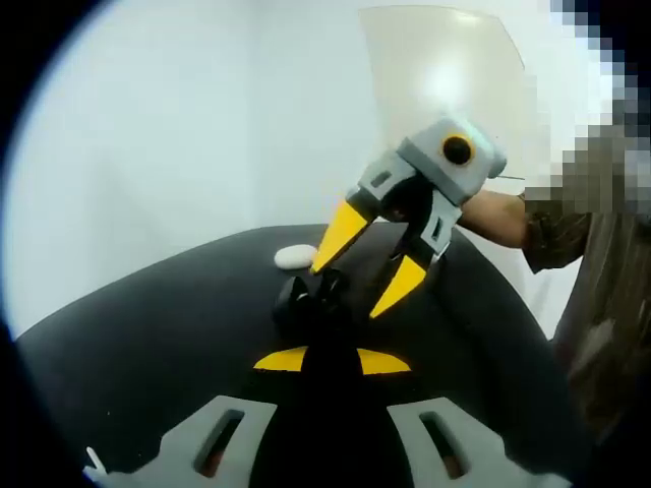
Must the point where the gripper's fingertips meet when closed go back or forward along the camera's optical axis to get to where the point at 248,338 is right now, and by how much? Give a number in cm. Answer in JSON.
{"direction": "forward", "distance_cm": 2.7}

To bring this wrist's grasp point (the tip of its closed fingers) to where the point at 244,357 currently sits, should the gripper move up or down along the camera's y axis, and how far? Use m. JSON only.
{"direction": "down", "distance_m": 0.025}

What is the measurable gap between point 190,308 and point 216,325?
6.2 centimetres

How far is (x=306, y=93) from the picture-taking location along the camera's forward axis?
0.591m

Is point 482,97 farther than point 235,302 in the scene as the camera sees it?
Yes

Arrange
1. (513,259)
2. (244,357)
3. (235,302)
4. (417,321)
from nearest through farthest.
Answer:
(244,357), (417,321), (235,302), (513,259)

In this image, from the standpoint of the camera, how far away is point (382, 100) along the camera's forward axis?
52.6 centimetres

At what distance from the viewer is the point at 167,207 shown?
1.502 feet

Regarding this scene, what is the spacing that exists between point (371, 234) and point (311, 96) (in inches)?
20.49

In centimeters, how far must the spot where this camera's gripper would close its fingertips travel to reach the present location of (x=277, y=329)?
5.7

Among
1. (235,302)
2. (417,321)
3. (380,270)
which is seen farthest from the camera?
(380,270)

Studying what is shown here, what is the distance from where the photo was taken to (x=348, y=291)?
8.62 inches

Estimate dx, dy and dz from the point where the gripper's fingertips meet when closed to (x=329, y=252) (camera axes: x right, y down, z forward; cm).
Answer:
(0.1, -4.9, 0.6)

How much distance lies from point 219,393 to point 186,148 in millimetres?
658

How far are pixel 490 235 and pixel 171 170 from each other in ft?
2.418

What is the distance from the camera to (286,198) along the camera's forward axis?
740mm

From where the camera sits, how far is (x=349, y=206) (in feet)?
0.464

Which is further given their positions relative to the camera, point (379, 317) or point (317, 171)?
point (317, 171)

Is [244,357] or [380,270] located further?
[380,270]

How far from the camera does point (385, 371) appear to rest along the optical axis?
0.079m

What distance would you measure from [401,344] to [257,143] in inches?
31.82

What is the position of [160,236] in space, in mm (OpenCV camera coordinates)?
(-461, -35, 445)

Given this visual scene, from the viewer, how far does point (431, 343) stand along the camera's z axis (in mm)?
126

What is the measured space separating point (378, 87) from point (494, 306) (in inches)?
26.00

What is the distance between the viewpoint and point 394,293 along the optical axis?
0.124 m

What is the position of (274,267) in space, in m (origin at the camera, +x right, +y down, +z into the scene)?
(-0.085, 0.027, 0.312)

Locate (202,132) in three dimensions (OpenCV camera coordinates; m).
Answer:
(-0.408, -0.371, 0.520)
